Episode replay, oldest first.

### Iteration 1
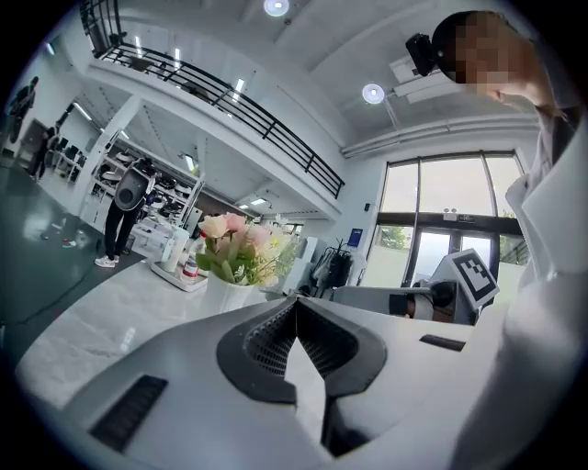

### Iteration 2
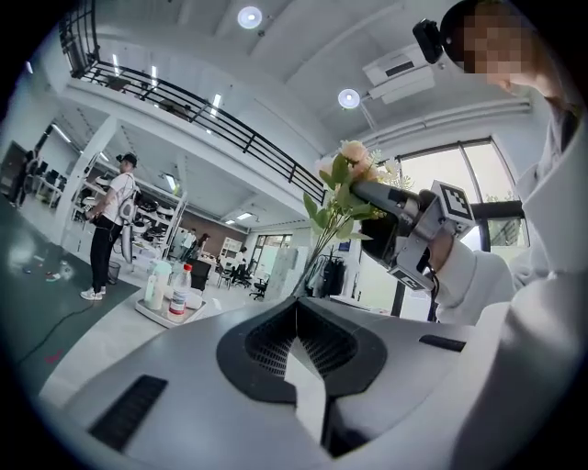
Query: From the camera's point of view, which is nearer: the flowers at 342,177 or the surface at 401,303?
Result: The flowers at 342,177
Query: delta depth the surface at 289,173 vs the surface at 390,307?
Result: 116 cm
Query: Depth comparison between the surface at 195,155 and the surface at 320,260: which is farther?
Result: The surface at 320,260
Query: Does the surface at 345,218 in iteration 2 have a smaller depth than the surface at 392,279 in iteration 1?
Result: Yes
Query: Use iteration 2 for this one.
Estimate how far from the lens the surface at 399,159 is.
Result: 301 cm
